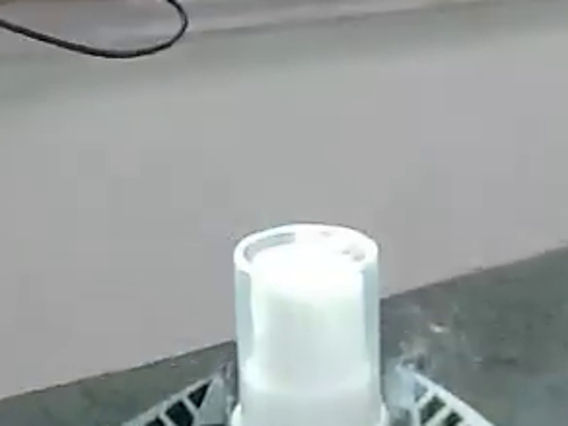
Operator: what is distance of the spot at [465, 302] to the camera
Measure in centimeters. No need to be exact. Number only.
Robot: 67
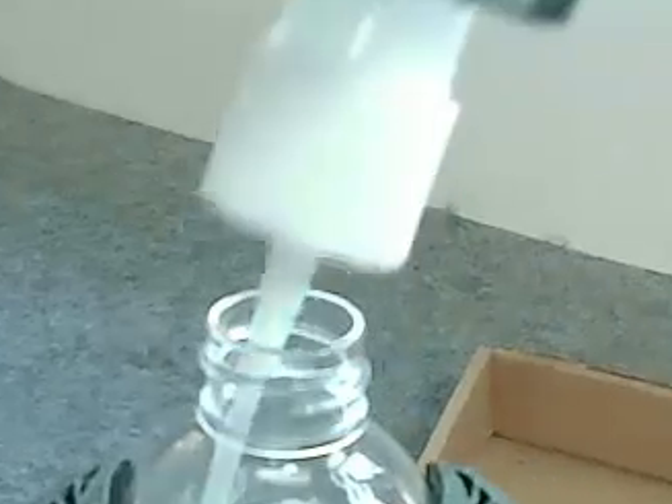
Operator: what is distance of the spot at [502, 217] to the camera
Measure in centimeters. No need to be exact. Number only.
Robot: 52
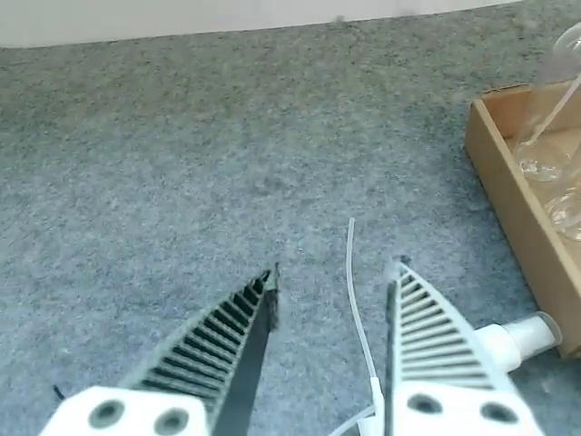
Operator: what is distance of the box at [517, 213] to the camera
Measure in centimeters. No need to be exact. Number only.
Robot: 22
